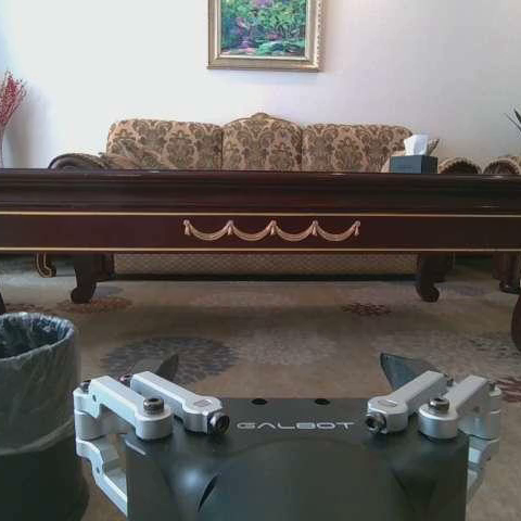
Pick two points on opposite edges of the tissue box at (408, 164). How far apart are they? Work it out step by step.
Actual size ~ 15.2 cm
Edges: (390, 164), (436, 164)
Apparent size = 436 - 390 = 46 px
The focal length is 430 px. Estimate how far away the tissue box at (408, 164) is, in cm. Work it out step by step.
Depth = focal length * actual size / apparent size = 430 * 15.2 / 46 = 142.1 cm
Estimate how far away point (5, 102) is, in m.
2.85
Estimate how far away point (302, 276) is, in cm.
231.6
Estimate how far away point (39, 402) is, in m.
0.51
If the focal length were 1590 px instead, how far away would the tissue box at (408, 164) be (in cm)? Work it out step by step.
Depth = focal length * actual size / apparent size = 1590 * 15.2 / 46 = 525.4 cm
